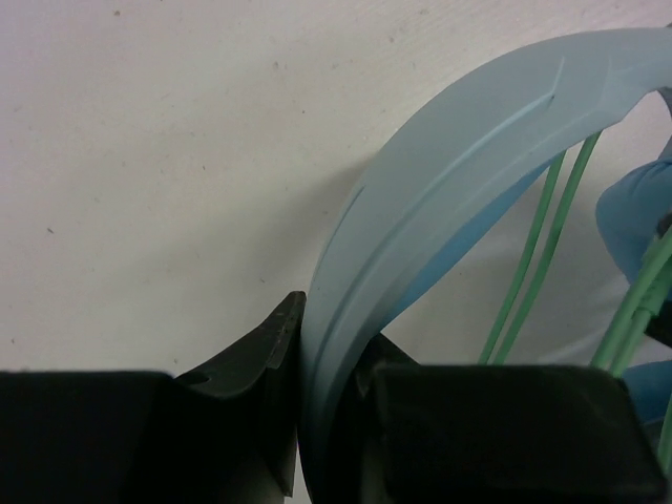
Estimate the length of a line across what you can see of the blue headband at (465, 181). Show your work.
Actual size ≈ 9.5 cm
Opposite edges: (302, 354), (608, 31)
Size in the image = √((608 - 302)² + (354 - 31)²) = 445 px
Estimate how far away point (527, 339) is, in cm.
25.1
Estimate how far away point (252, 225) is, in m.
0.26
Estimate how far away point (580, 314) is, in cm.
24.5
